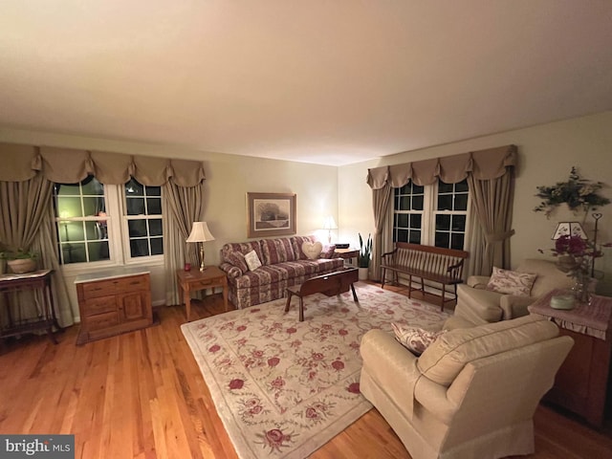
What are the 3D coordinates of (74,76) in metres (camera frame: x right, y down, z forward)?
(-1.67, -1.11, 1.80)

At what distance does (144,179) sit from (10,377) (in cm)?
254

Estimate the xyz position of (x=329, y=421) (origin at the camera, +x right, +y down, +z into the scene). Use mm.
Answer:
(173, 1412, 1841)

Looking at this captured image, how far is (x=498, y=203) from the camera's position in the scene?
349 centimetres

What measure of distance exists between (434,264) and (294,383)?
3.15 meters

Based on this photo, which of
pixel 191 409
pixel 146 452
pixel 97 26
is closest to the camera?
pixel 97 26

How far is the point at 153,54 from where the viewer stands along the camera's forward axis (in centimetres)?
156

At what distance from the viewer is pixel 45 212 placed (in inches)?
125

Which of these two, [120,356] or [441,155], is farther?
[441,155]

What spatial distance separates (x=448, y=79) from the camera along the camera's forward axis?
6.27 feet

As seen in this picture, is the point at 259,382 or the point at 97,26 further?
the point at 259,382

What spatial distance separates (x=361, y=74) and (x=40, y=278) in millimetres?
3982

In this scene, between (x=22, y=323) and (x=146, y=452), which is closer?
(x=146, y=452)

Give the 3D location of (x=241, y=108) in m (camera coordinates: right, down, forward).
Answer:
(-0.63, -1.19, 2.45)

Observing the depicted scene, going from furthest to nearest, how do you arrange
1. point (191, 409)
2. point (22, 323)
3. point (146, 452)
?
point (22, 323) > point (191, 409) > point (146, 452)

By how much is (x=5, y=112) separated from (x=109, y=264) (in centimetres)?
208

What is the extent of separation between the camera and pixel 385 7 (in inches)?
47.4

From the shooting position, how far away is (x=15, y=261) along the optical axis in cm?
288

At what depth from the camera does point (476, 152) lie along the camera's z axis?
11.7ft

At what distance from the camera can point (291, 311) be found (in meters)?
3.73

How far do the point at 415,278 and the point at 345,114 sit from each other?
3.48 meters

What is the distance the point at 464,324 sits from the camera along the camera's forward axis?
7.09 feet

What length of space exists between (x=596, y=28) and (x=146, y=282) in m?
4.54
